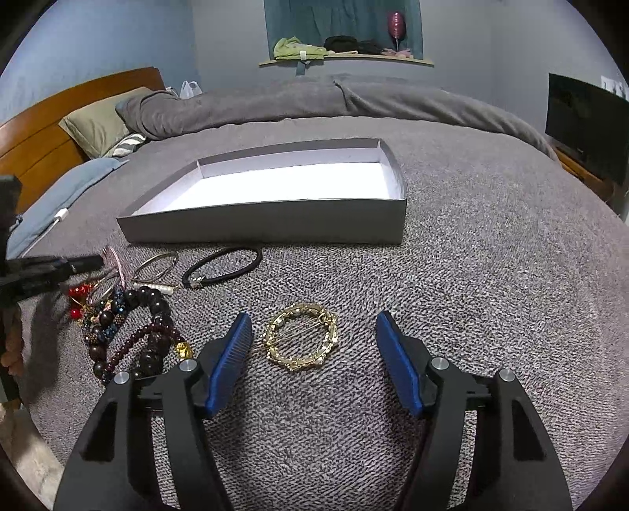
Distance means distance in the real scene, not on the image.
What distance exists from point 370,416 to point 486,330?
8.3 cm

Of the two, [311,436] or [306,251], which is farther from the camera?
[306,251]

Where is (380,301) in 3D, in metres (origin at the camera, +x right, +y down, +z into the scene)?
(0.039, 0.025, 0.132)

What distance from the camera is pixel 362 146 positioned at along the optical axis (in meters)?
0.301

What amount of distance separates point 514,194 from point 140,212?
19.00 inches

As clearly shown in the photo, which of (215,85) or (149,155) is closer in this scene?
(149,155)

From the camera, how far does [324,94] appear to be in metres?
0.658

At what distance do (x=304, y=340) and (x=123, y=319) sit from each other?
0.140m

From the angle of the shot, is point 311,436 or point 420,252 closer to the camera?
point 311,436

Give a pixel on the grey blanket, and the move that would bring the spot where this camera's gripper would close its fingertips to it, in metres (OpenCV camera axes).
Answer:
[472, 295], offset (0.100, -0.013, -0.003)

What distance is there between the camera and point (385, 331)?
0.099m

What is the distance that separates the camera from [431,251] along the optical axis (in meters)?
0.162

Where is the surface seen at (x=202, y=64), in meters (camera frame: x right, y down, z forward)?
(-1.129, -2.000, 1.716)

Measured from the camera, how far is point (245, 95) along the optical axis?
0.779 metres

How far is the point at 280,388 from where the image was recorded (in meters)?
0.105

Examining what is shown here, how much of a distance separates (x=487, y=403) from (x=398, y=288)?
0.091 m

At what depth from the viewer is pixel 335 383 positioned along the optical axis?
0.343 ft

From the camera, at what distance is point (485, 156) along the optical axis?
1.128ft
